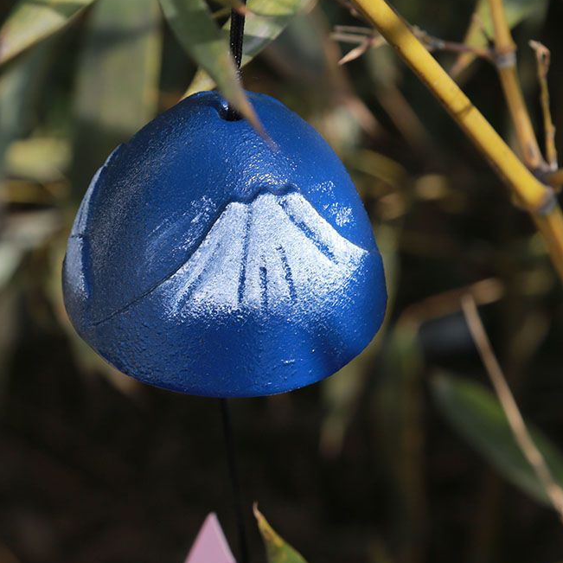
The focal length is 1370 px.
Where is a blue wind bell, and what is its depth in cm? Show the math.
Position in the image: (224, 255)
Edges: (71, 232), (382, 281)
Size in the image = √((382 - 71)² + (281 - 232)²) = 315 px
Real size ≈ 5.7 cm
Distance from the camera = focal length · real size / size in the image = 1370 · 5.7 / 315 = 24.8 cm
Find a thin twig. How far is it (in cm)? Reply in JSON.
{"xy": [529, 444], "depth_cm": 36.3}
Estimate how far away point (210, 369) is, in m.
0.247
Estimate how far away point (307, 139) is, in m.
0.256
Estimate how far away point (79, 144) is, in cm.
40.2
